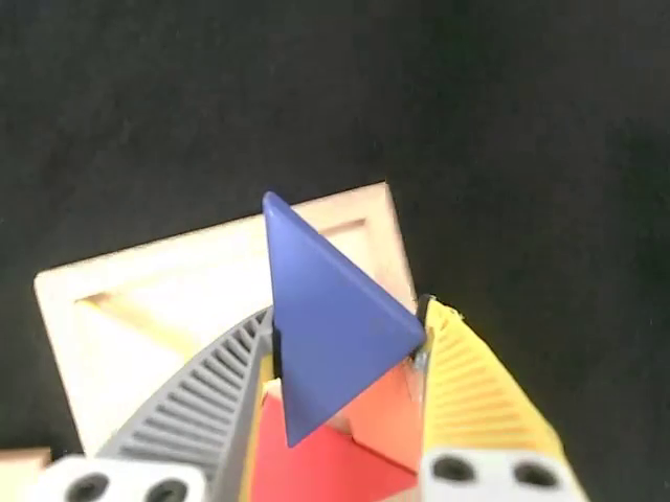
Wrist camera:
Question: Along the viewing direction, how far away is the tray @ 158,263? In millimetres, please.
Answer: about 162 millimetres

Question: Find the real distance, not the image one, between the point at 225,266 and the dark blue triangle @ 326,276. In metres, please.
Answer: about 0.070 metres

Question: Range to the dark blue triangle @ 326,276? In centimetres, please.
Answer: about 10.8 centimetres

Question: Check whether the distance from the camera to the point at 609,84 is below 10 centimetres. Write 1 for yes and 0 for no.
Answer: 0

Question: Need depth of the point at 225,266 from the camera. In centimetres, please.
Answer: about 16.8 centimetres

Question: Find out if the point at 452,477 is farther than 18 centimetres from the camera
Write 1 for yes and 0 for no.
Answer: 0

